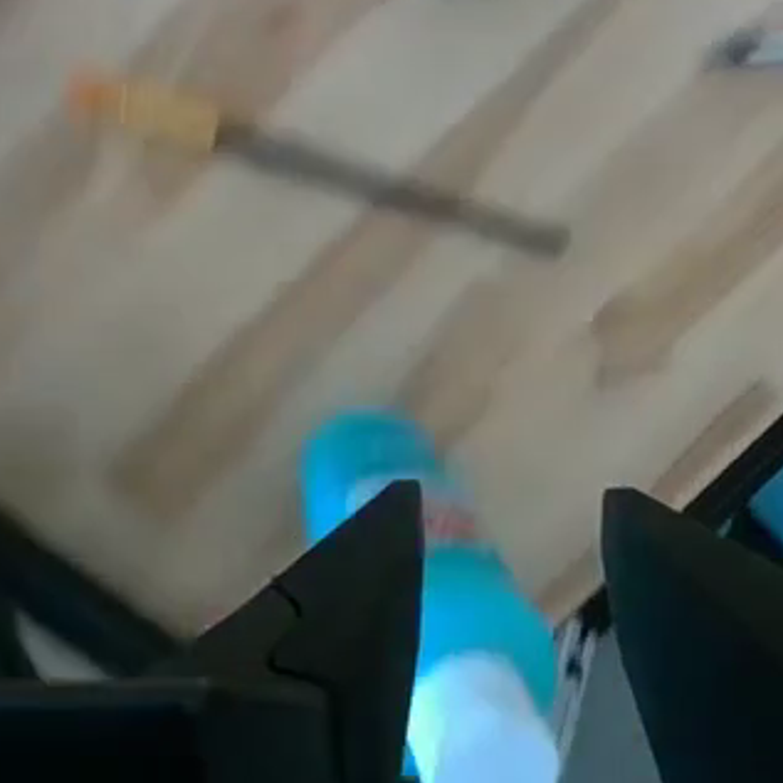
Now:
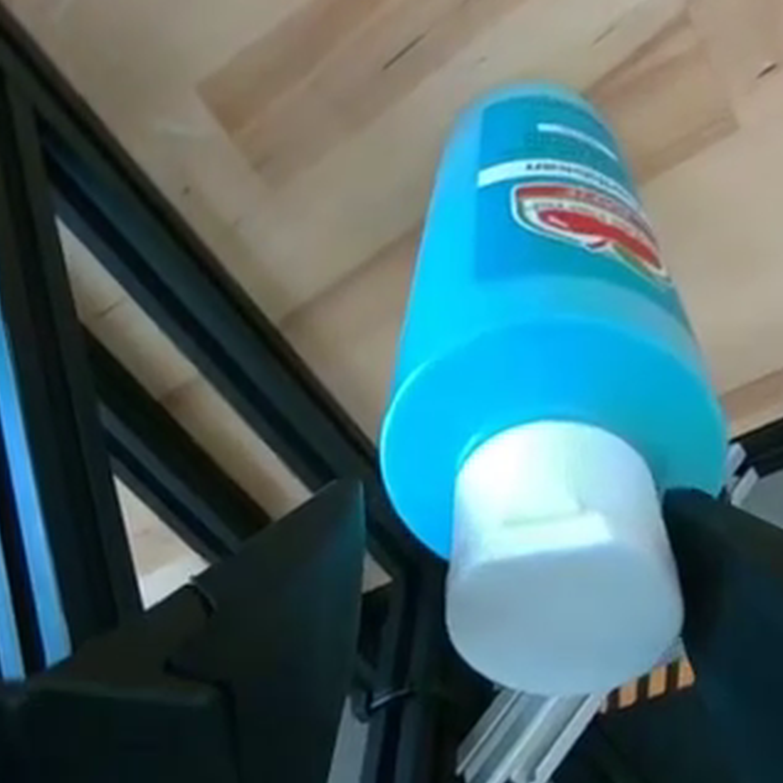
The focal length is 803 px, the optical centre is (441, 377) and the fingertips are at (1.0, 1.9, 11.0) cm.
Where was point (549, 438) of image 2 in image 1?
[450, 666]
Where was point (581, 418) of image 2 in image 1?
[472, 646]
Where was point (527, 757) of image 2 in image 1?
out of view
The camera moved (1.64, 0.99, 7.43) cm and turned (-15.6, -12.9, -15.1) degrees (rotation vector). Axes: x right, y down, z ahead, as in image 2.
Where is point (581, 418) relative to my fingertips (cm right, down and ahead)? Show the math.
Match in image 1: (472, 646)
Lens distortion: small, but the parallax is too slight for a reliable depth
Depth by eye ≈ 10.4 cm
Right of the camera = (x - centre x) * depth / focal length = (581 - 441) * 10.4 / 803 = 1.8 cm
Down from the camera = (y - centre y) * depth / focal length = (418 - 377) * 10.4 / 803 = 0.5 cm
From the fingertips = (right, down, depth) - fingertips = (1.8, 0.5, 10.4) - (1.0, 1.9, 11.0) = (0.8, -1.4, -0.6) cm
Between the fingers? maybe
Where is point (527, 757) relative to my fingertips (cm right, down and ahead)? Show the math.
Match in image 1: out of view, so can't triangulate
Depth by eye ≈ 23.8 cm
Right of the camera = (x - centre x) * depth / focal length = (527 - 441) * 23.8 / 803 = 2.5 cm
Down from the camera = (y - centre y) * depth / focal length = (757 - 377) * 23.8 / 803 = 11.3 cm
From the fingertips = (right, down, depth) - fingertips = (2.5, 11.3, 23.8) - (1.0, 1.9, 11.0) = (1.5, 9.4, 12.8) cm
Between the fingers? no
